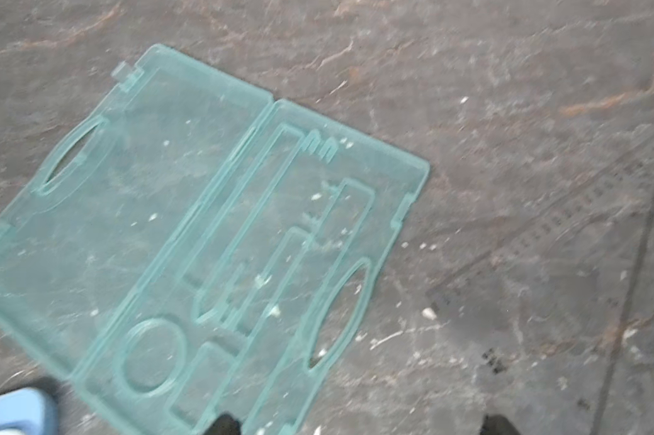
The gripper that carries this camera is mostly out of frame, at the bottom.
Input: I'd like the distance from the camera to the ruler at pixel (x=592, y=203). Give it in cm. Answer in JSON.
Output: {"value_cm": 31.8}
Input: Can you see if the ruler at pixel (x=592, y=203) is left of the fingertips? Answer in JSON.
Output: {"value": false}
